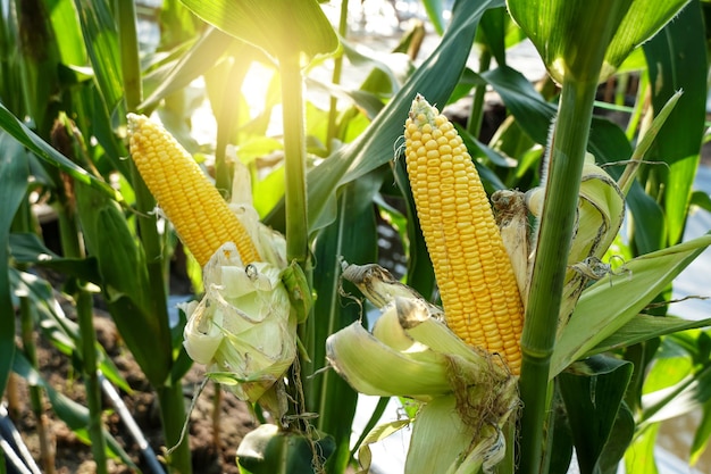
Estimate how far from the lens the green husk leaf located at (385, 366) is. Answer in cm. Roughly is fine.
57 centimeters
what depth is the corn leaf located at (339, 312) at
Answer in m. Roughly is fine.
0.88 meters
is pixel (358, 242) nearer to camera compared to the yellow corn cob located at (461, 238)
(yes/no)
no
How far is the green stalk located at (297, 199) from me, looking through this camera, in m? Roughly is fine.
0.67 meters
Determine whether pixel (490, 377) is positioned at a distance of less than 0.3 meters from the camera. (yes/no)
no
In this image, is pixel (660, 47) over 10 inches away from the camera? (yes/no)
yes
